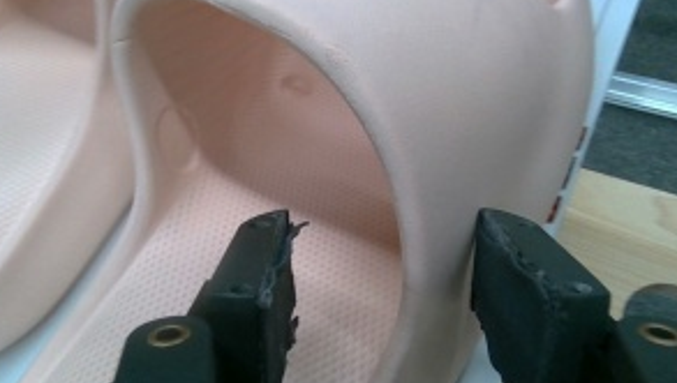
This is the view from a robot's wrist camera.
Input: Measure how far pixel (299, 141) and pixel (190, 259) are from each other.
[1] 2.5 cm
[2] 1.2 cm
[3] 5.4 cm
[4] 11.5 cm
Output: 3
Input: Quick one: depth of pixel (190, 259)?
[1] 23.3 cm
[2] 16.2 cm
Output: 2
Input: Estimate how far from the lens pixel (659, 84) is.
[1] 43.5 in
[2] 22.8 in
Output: 1
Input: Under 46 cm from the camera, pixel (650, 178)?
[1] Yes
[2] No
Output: 2
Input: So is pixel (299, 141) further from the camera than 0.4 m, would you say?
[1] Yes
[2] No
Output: 2
